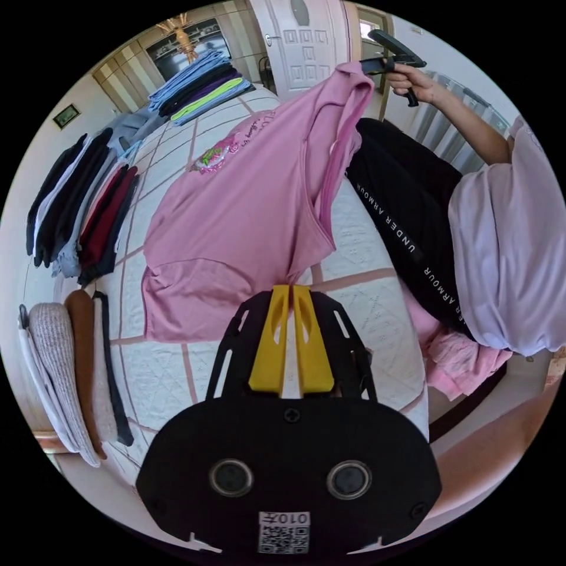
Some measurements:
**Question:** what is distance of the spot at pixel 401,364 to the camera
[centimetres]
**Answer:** 17.2 cm.

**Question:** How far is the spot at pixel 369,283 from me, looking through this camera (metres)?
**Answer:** 0.200 m.

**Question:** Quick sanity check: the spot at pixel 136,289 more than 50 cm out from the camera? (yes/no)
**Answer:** No.

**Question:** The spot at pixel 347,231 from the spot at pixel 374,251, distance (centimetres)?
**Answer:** 4.8 cm.

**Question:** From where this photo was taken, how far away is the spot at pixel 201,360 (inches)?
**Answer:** 8.3 in.

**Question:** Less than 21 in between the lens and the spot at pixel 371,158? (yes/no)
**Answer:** Yes.

